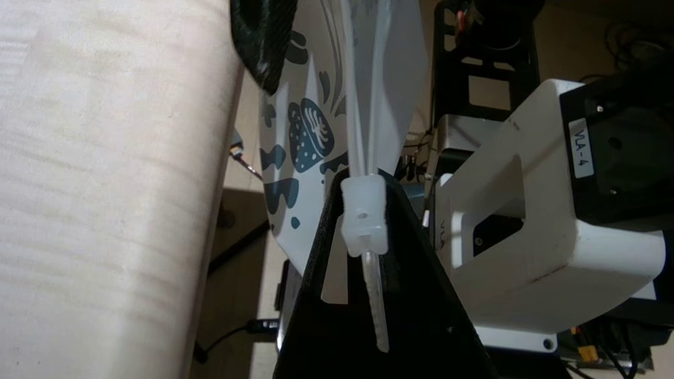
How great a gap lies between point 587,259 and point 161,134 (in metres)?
0.274

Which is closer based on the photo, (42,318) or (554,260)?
(42,318)

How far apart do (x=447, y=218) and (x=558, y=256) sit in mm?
210

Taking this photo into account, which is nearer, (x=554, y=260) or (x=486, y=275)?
(x=554, y=260)

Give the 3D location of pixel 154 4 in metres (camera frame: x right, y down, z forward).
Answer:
(-0.137, -0.138, 0.304)

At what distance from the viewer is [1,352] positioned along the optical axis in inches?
7.96

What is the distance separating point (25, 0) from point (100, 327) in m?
0.238

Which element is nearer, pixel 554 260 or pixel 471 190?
pixel 554 260

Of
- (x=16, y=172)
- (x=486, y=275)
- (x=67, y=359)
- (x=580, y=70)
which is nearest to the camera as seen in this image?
(x=67, y=359)

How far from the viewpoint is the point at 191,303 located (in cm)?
25.4

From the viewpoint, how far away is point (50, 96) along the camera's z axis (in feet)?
0.854

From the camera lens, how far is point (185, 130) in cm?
27.4

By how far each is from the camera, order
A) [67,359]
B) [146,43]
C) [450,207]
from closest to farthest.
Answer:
[67,359]
[146,43]
[450,207]

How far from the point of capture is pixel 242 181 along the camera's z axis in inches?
42.05

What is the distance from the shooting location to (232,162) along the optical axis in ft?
3.537

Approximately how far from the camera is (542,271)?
26.9 cm

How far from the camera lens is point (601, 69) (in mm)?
1479

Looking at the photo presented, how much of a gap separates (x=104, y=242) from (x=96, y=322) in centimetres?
4.4

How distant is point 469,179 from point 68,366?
359 mm

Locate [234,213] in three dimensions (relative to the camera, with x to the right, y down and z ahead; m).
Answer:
(-0.258, 0.061, 1.031)

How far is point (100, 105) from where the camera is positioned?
0.265m

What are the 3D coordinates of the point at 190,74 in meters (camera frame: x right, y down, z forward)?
(-0.104, -0.081, 0.290)

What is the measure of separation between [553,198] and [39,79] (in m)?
0.343
